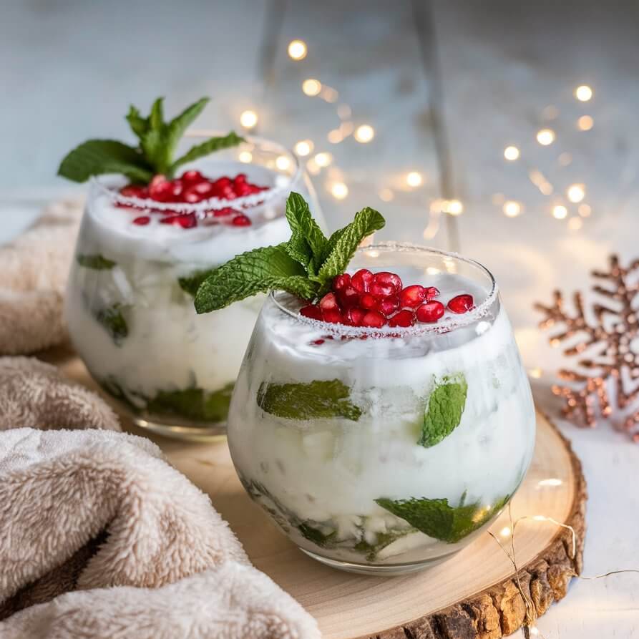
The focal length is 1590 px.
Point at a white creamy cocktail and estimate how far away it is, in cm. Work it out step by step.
Location: (385, 417)
Edge pixels: (288, 533), (494, 285)
Apparent size = √((494 − 288)² + (533 − 285)²) = 322 px
Physical size ≈ 9.9 cm
Distance = focal length × physical size / apparent size = 1590 × 9.9 / 322 = 48.9 cm
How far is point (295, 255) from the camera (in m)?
0.503
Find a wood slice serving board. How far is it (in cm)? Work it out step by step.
Location: (421, 600)
Edge pixels: (54, 361), (567, 584)
Apparent size = √((567 − 54)² + (584 − 361)²) = 559 px
Physical size ≈ 18.3 cm
Distance = focal length × physical size / apparent size = 1590 × 18.3 / 559 = 52.1 cm
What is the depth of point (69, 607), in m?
0.471
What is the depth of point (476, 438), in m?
0.488
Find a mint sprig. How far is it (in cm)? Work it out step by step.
Location: (289, 261)
Edge pixels: (194, 302), (383, 218)
Apparent size = √((383 − 194)² + (302 − 218)²) = 207 px
Physical size ≈ 6.5 cm
Distance = focal length × physical size / apparent size = 1590 × 6.5 / 207 = 49.9 cm
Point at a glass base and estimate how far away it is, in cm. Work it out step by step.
Location: (378, 569)
Edge pixels: (298, 548), (450, 557)
Apparent size = √((450 − 298)² + (557 − 548)²) = 152 px
Physical size ≈ 5.0 cm
Distance = focal length × physical size / apparent size = 1590 × 5.0 / 152 = 52.3 cm
